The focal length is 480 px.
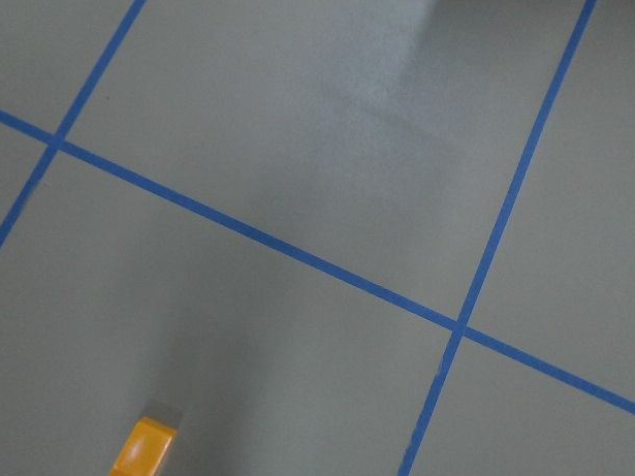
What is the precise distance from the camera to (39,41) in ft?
1.437

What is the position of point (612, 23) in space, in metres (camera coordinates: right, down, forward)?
(0.307, -0.223, 0.493)

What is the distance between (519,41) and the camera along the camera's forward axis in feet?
1.577

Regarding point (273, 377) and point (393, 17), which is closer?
point (273, 377)

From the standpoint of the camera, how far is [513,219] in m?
0.452

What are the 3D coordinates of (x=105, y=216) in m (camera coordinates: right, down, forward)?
(-0.186, -0.019, 0.421)

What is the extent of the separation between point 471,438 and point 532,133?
0.292m

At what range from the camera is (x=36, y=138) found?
425 mm

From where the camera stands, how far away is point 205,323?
41.5cm

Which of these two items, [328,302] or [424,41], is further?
[424,41]

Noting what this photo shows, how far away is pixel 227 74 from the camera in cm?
44.9

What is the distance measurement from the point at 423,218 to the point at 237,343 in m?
0.203

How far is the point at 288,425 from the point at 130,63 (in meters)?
0.357

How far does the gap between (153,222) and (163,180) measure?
3.9 centimetres

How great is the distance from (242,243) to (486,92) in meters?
0.280

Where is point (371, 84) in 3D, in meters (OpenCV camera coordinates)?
(0.052, -0.149, 0.461)

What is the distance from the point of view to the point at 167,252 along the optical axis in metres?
0.421

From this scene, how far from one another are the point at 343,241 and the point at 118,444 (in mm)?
256

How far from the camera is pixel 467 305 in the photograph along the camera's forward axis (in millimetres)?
436

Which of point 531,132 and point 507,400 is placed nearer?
point 507,400

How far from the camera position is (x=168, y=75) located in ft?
1.457
